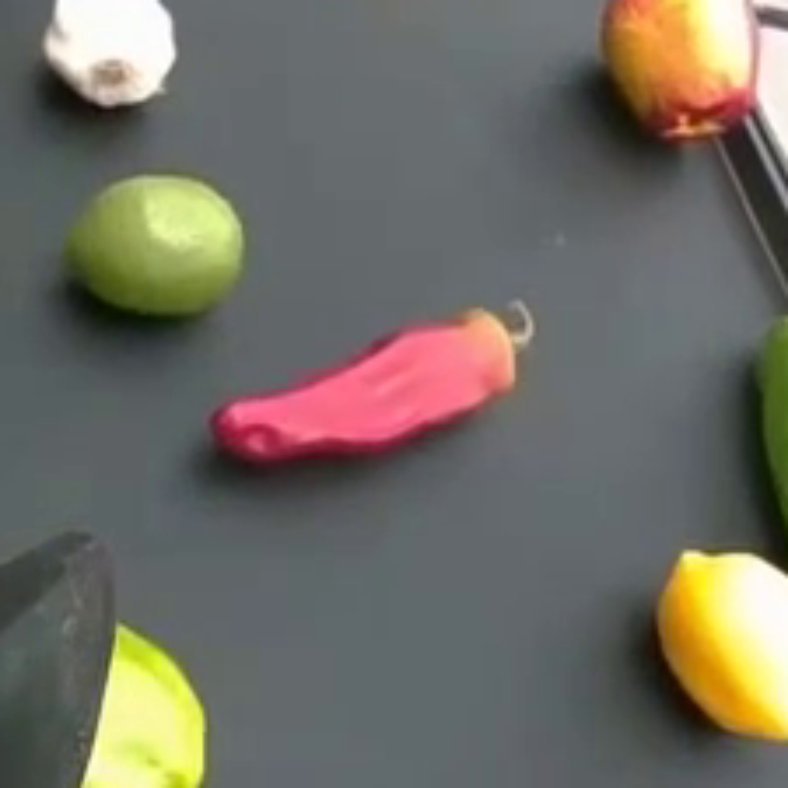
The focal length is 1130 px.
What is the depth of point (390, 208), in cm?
48.5
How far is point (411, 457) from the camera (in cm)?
42.5
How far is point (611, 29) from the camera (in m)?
0.567
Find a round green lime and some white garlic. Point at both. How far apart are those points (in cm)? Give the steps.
Round green lime: pixel (155, 239), depth ~ 37.5 cm
White garlic: pixel (110, 36), depth ~ 42.2 cm
Gap across the image ~ 8.7 cm
Depth gap = 42.2 - 37.5 = 4.7 cm
Straight-line distance = sqrt(gap across the image**2 + depth gap**2) = sqrt(8.7**2 + 4.7**2) = 9.9 cm
